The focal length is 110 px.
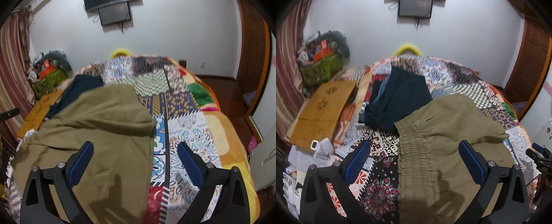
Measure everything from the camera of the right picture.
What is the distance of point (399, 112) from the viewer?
1.188 feet

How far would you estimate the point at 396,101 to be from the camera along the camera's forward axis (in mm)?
389

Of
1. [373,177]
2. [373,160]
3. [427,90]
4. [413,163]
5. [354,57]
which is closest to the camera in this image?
[413,163]

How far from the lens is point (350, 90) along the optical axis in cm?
52.7

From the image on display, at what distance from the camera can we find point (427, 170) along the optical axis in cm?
16.5

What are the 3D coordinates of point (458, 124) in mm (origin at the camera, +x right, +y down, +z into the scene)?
(113, 34, 258)

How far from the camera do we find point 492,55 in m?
1.312

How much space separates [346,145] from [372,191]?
0.553 feet

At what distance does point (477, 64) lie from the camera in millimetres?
1460

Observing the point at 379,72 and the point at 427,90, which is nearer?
the point at 427,90

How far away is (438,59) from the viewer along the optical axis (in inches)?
28.78

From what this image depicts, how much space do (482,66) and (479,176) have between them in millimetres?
2028

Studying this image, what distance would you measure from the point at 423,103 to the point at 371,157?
263mm

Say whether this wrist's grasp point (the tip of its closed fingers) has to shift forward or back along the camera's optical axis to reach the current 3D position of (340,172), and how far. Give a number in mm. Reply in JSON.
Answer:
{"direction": "back", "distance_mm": 74}

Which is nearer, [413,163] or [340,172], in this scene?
[340,172]

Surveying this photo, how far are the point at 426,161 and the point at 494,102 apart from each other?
51.9 cm

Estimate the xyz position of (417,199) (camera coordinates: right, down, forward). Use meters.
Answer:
(0.004, 0.133, 0.119)

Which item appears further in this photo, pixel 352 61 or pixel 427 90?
pixel 352 61

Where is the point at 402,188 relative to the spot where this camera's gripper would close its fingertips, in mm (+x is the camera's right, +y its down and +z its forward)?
(-20, 87, 3)

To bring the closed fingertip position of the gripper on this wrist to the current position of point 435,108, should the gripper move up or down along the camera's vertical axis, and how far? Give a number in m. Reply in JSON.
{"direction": "up", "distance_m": 0.045}

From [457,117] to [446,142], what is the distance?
0.292 ft

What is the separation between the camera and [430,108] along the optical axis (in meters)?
0.338

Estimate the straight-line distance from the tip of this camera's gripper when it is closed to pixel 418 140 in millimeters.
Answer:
107

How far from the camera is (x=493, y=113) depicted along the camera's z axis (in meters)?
0.417

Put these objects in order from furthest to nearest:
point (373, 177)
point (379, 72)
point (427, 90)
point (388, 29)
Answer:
point (388, 29) > point (379, 72) > point (427, 90) > point (373, 177)

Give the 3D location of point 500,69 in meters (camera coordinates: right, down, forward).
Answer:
(1.746, -0.846, 1.510)

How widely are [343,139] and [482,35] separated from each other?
6.539 ft
